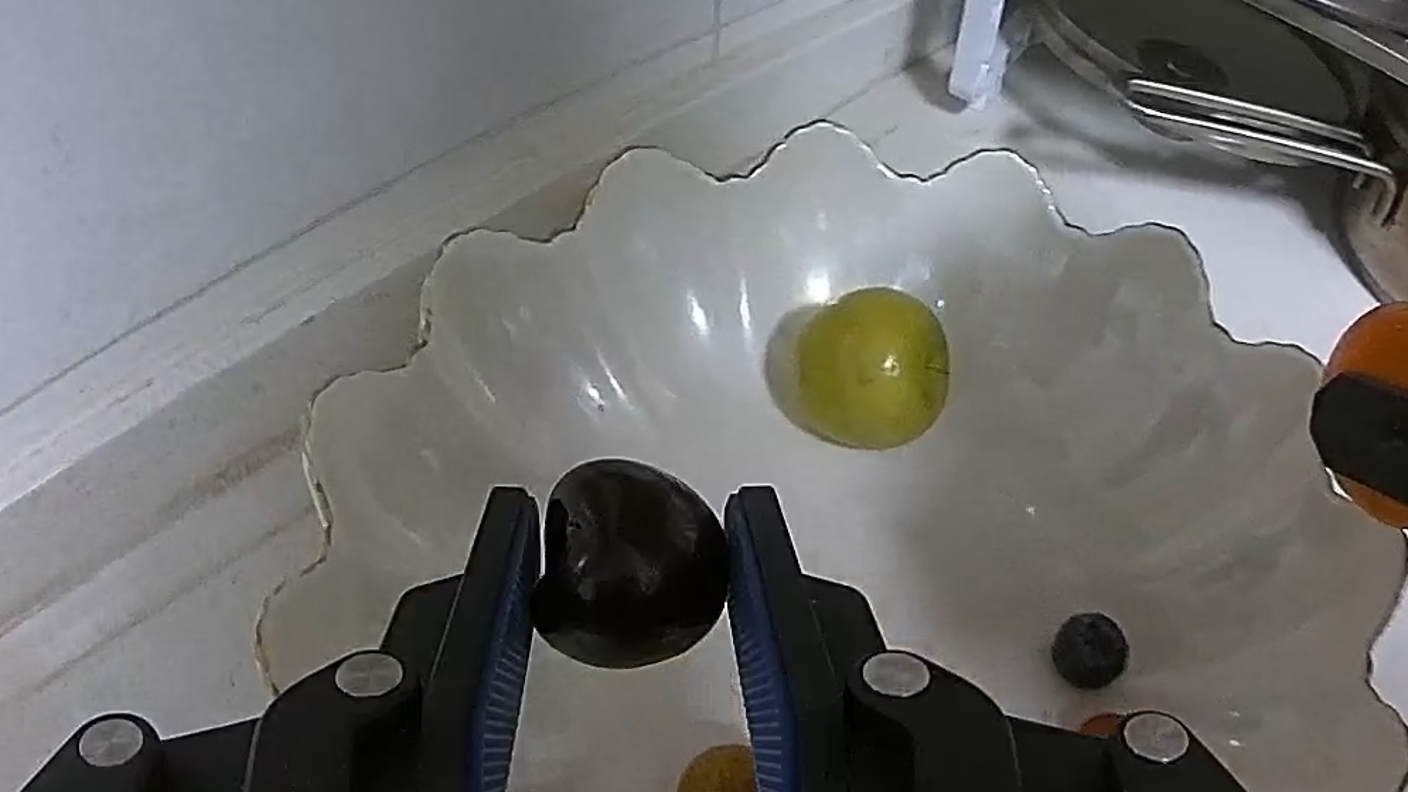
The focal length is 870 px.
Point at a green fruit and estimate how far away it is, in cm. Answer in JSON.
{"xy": [870, 354], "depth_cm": 23.9}
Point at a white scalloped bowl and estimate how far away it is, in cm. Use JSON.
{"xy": [1115, 456], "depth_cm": 24.2}
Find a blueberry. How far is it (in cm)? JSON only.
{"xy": [1091, 648], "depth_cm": 19.5}
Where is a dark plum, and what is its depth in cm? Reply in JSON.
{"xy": [636, 577], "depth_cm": 10.5}
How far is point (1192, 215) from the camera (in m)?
0.356
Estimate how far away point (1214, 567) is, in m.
0.203
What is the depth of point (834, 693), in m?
0.077
